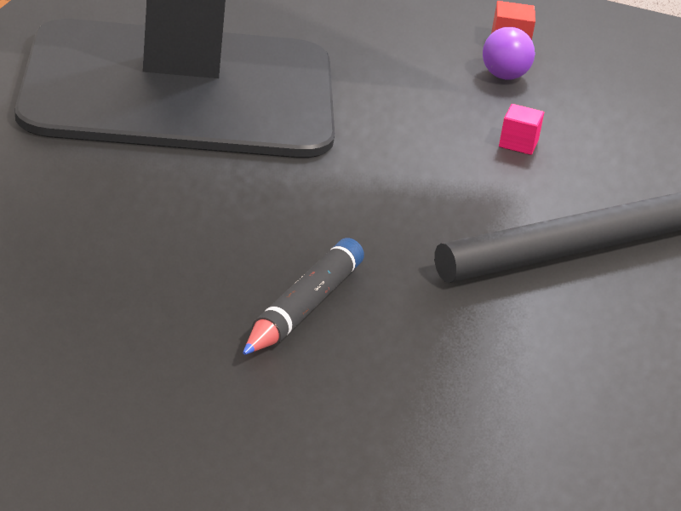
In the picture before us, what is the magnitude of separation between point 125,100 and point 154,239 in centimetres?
16.4

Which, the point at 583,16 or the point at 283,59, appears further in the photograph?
the point at 583,16

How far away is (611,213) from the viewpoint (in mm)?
1071

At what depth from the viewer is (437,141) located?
117.8 cm

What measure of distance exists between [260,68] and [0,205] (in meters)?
0.26

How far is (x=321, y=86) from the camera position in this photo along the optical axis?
1208 millimetres

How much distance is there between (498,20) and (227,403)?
0.51 metres

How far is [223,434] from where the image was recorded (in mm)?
879

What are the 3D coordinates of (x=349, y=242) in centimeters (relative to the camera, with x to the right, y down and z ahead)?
(0.5, -0.8, 101.8)

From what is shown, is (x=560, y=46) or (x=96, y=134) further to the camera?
(x=560, y=46)

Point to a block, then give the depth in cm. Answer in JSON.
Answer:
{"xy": [521, 129], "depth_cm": 116.9}

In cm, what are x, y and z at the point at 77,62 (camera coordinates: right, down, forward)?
(-18.9, -13.9, 119.5)

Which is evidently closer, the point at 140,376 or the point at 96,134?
the point at 140,376

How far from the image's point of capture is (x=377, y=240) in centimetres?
105.9

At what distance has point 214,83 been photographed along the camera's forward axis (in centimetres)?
119.3

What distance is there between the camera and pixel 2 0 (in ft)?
9.73

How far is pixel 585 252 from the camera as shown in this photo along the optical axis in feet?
3.53

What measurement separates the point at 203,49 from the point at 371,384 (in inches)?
14.03

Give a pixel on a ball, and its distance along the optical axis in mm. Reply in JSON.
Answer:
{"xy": [508, 53], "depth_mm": 1248}
